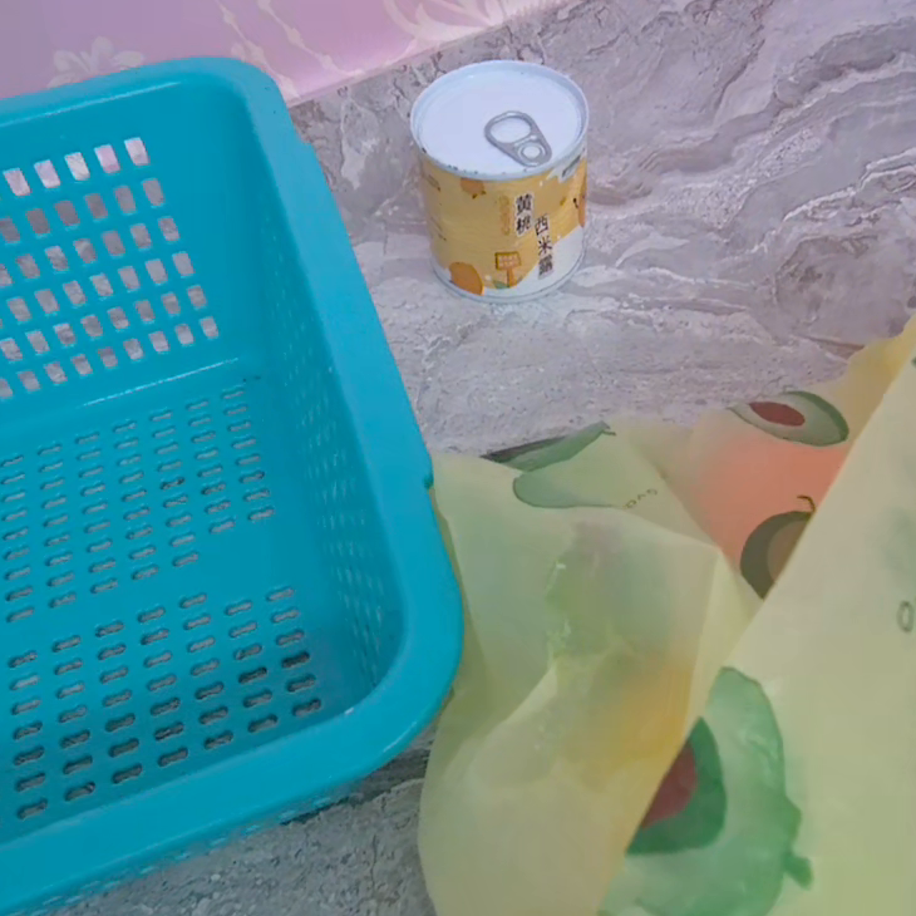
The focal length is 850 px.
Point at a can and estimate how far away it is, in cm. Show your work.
Location: (505, 117)
Edges: (422, 180), (587, 180)
Apparent size = 587 − 422 = 165 px
Real size ≈ 6.9 cm
Depth = focal length × real size ÷ apparent size = 850 × 6.9 ÷ 165 = 35.5 cm
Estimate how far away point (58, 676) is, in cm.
29.8
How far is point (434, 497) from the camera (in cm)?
20.9
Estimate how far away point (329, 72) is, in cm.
49.2
